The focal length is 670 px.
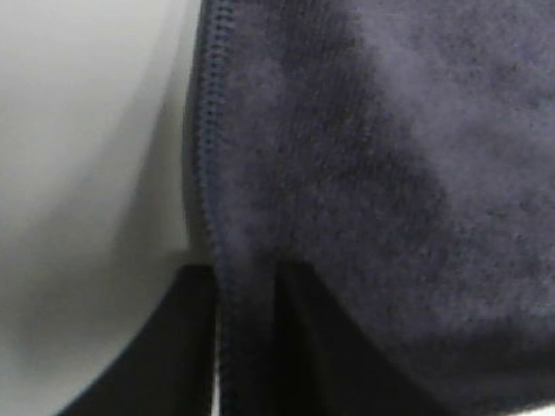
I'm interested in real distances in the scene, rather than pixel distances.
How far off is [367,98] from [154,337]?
0.070 m

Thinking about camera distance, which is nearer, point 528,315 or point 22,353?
point 22,353

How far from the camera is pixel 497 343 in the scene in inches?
6.20

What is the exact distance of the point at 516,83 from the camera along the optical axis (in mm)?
161

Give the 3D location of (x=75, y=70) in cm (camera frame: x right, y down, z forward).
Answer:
(-3.8, -2.6, 12.3)

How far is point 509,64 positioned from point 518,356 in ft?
0.220

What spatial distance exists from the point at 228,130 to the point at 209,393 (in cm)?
4.9

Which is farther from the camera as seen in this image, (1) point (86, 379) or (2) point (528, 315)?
(2) point (528, 315)

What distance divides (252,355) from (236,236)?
0.022 metres

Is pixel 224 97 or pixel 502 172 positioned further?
pixel 502 172

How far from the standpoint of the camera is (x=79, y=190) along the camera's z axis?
0.124 meters

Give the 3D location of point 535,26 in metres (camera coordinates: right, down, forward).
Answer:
(0.062, -0.044, 0.164)

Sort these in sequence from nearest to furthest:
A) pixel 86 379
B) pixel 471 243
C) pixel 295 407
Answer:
pixel 295 407
pixel 86 379
pixel 471 243

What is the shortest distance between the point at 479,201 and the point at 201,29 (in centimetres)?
7.3

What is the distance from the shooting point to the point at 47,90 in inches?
4.75

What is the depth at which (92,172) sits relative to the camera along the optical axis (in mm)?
125

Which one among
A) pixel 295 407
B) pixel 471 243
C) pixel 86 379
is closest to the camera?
pixel 295 407

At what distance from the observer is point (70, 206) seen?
124mm

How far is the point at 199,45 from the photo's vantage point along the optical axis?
0.131m

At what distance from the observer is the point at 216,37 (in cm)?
12.9

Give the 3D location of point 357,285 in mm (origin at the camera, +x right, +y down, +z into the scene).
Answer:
(16, 16, 142)

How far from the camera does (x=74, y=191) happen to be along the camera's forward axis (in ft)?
0.406
